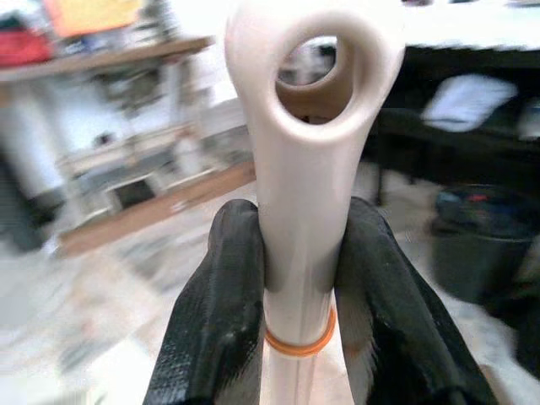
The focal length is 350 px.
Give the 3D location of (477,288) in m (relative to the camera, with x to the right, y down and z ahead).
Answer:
(0.553, 0.235, 0.928)

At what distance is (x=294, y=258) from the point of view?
81 mm

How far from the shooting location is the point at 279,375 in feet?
0.407

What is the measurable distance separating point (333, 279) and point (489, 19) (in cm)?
108.5

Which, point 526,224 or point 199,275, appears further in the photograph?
point 526,224

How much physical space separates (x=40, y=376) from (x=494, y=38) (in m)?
1.491

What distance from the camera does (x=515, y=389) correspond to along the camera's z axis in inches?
30.96

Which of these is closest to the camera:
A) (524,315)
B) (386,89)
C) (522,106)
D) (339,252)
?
(386,89)

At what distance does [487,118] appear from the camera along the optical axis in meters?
0.951

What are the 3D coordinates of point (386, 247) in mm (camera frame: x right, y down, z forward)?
(23, 10, 71)

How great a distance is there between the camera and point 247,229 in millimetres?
82

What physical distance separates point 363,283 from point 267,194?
0.027m

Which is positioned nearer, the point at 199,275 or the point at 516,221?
the point at 199,275

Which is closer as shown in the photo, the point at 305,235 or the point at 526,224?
the point at 305,235

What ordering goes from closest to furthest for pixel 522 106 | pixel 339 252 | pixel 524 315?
pixel 339 252 → pixel 524 315 → pixel 522 106

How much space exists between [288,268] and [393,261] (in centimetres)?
2.7

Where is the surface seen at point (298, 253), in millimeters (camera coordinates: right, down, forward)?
(6, 12, 80)

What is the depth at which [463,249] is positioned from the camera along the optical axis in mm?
889

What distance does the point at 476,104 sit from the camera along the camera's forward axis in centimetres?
96.4

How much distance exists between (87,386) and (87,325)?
0.212 metres

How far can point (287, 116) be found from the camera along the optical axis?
0.061m

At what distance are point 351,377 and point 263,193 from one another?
0.043m

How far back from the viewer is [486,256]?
34.15 inches
